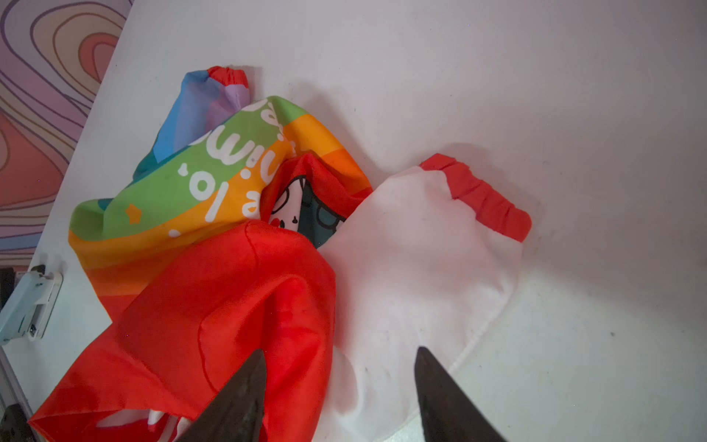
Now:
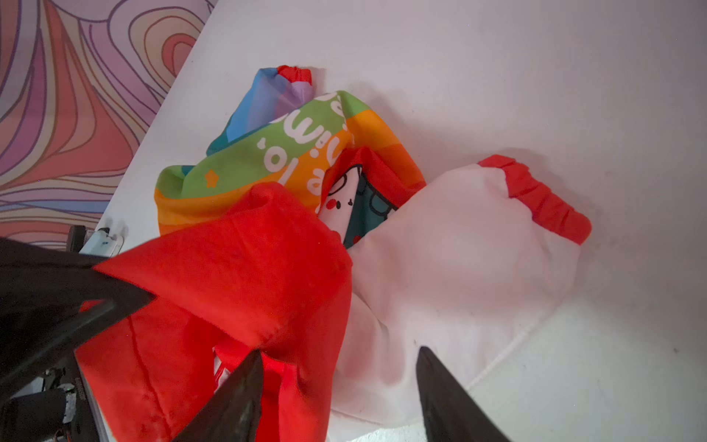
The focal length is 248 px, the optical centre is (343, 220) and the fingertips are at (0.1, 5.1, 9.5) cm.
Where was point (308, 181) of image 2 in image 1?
[242, 206]
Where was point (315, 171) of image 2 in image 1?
[248, 194]
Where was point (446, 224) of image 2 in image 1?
[391, 235]
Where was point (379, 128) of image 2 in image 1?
[319, 133]
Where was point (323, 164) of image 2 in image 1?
[257, 184]
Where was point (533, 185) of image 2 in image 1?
[475, 184]
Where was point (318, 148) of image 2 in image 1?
[250, 167]
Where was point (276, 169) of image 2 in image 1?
[204, 196]
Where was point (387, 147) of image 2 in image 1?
[329, 153]
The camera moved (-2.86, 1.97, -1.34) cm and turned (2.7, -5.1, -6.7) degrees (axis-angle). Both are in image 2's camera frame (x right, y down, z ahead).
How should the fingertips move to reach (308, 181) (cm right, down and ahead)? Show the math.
Same point in image 1: (242, 206)
Lens distortion: small
Corrected for the turn = (242, 206) rotated by (-2.7, 5.1, 6.7) degrees = (269, 208)
Shift in x = 269 - 308 = -39 px
Pixels from centre = 269 - 343 = -74 px
Depth = (focal length × move right - pixels from centre × move ahead) / shift = (248 × (-2.86) - (-74) × (-1.34)) / (-39) = (-709.28 - 99.16) / (-39) = -808.44 / (-39) = 20.7 cm
Right of the camera ≈ -3.0 cm
Down from the camera ≈ -3.0 cm
Offset = (right, down, depth) - fingertips = (-3.0, -3.0, 20.7) - (0.1, 5.1, 9.5) = (-3.1, -8.1, 11.2) cm
If I closed now, would that point be between the fingertips? no
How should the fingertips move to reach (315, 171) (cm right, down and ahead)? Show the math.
Same point in image 1: (248, 194)
Lens distortion: small
Corrected for the turn = (248, 194) rotated by (-2.7, 5.1, 6.7) degrees = (276, 197)
Shift in x = 276 - 315 = -39 px
Pixels from centre = 276 - 343 = -67 px
Depth = (focal length × move right - pixels from centre × move ahead) / shift = (248 × (-2.86) - (-67) × (-1.34)) / (-39) = (-709.28 - 89.78) / (-39) = -799.06 / (-39) = 20.5 cm
Right of the camera ≈ -2.4 cm
Down from the camera ≈ -3.8 cm
Offset = (right, down, depth) - fingertips = (-2.4, -3.8, 20.5) - (0.1, 5.1, 9.5) = (-2.5, -8.9, 11.0) cm
If I closed now, would that point be between the fingertips? no
